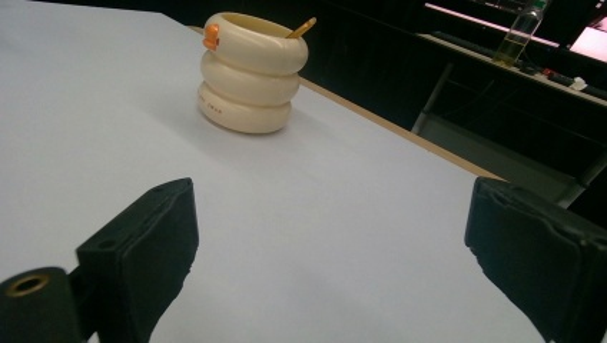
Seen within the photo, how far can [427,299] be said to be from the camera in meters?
0.207

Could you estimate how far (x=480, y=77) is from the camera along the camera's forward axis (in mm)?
1475

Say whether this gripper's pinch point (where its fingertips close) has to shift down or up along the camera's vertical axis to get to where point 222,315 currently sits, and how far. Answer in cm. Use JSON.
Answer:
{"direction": "down", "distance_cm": 6.8}

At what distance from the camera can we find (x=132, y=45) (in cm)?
44.5

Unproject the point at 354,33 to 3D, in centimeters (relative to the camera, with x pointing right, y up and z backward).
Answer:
(26.9, 72.2, -162.2)

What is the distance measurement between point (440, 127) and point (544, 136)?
1.485ft

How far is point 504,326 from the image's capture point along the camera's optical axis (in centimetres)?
20.6

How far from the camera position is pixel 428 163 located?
39.6 centimetres

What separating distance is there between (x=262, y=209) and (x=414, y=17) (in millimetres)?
1587

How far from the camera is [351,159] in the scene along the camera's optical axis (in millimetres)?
346

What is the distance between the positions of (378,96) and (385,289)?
1630mm

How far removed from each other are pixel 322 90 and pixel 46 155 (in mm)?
445

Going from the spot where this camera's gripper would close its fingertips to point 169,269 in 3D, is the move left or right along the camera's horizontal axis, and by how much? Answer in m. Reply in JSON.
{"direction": "left", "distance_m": 0.040}

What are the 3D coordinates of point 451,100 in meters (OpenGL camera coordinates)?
(0.753, 0.358, -1.569)

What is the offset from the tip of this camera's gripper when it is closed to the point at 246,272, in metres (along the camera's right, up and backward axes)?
(-0.042, -0.054, -0.073)

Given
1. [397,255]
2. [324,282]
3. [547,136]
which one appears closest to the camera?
[324,282]

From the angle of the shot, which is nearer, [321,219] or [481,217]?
[481,217]

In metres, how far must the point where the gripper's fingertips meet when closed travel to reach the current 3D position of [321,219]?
0.136

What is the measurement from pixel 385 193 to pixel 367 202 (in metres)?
0.032

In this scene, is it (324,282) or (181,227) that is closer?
(181,227)

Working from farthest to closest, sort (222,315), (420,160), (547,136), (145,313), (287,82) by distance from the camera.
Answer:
(547,136) → (420,160) → (287,82) → (222,315) → (145,313)

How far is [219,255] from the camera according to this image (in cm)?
19.0

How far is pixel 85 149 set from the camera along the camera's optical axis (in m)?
0.234

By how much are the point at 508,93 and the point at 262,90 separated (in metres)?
1.554

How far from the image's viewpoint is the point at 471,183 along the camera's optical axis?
380 millimetres

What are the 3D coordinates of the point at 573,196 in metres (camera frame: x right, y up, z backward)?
(1.205, -0.112, -1.376)
